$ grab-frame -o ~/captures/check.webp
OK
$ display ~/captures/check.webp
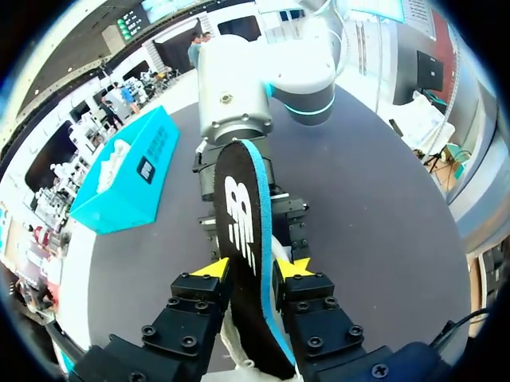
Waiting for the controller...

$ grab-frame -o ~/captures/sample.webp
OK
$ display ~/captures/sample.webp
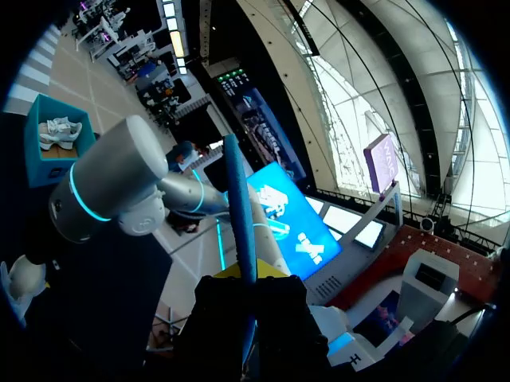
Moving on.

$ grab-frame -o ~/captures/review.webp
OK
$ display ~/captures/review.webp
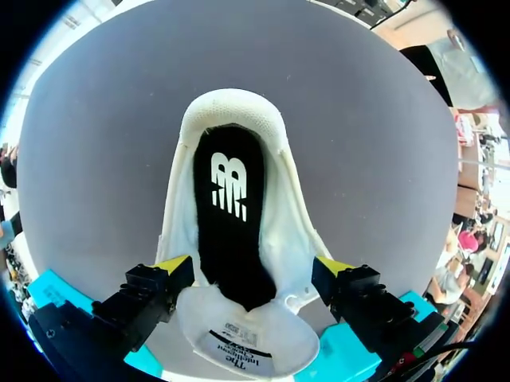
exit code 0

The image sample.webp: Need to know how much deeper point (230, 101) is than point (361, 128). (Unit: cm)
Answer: 187 centimetres
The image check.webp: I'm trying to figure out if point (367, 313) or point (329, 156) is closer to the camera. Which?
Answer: Point (367, 313)
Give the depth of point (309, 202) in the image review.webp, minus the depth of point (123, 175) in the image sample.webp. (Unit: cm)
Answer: 6 centimetres
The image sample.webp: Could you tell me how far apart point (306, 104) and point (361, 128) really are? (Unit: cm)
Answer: 213 centimetres
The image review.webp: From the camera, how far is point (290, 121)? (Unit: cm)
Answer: 17 centimetres
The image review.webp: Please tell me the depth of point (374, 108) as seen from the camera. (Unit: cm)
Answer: 18 centimetres
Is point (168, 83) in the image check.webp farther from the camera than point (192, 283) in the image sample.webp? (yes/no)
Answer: Yes
